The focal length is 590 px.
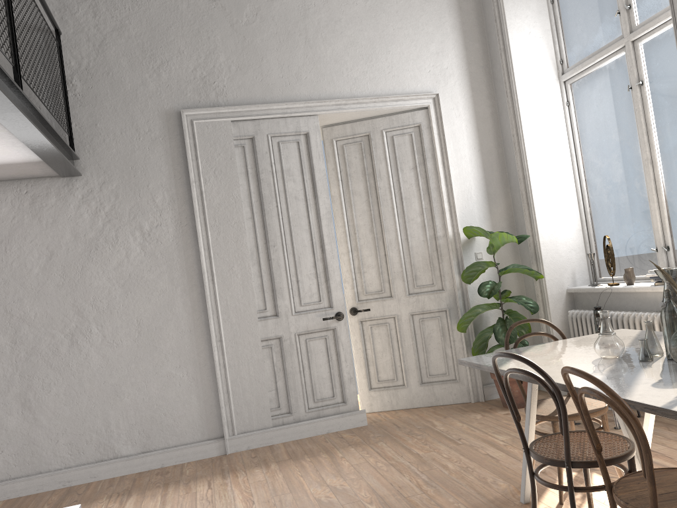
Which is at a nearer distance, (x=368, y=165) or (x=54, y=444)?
(x=54, y=444)

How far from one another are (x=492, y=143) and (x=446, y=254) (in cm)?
119

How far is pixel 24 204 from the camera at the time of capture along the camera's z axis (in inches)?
185

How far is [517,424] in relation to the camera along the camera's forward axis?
266 cm

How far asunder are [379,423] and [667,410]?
11.8 ft

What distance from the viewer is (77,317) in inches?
186

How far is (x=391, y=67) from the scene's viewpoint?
5.50 meters

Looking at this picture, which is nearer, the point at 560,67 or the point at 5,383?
the point at 5,383

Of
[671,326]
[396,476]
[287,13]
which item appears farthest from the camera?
[287,13]

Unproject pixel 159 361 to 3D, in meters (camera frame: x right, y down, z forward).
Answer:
(-1.48, 0.85, 4.85)

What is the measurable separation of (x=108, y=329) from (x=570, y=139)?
4.41 metres

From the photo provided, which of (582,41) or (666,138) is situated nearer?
(666,138)

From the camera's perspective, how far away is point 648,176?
4.59 meters

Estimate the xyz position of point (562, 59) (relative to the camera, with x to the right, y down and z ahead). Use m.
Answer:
(2.08, -1.85, 5.45)

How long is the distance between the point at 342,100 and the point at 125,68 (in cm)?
188

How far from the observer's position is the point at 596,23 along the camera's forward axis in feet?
16.4

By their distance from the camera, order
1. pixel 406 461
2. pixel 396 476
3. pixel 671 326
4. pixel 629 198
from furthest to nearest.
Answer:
1. pixel 629 198
2. pixel 406 461
3. pixel 396 476
4. pixel 671 326

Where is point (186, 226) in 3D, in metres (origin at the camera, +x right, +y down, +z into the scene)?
(-1.29, -0.28, 4.97)

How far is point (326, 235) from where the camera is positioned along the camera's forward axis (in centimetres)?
527

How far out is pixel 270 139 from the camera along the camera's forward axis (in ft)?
17.1

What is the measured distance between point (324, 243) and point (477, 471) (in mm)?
2379

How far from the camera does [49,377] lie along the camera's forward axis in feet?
15.3

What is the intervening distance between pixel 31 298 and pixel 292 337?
83.7 inches
